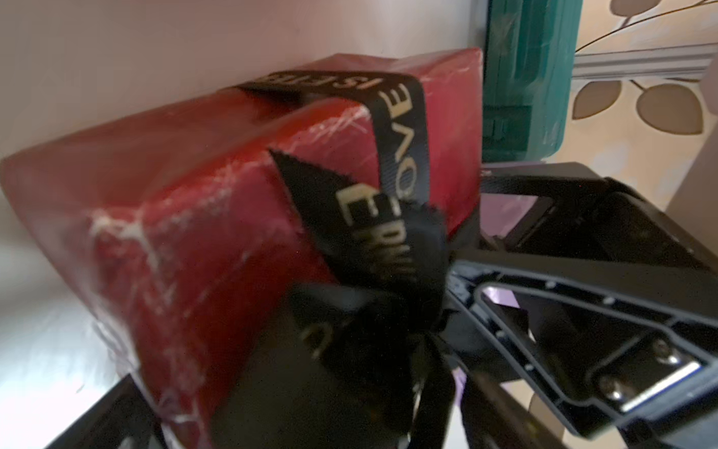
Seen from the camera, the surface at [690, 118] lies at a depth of 0.637 metres.
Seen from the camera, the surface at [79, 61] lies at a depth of 0.087 metres.
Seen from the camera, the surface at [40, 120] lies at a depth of 0.083 metres.
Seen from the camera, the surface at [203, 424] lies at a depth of 0.074 metres.
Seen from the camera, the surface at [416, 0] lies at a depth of 0.230 metres.
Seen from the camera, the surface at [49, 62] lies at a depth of 0.082 metres.
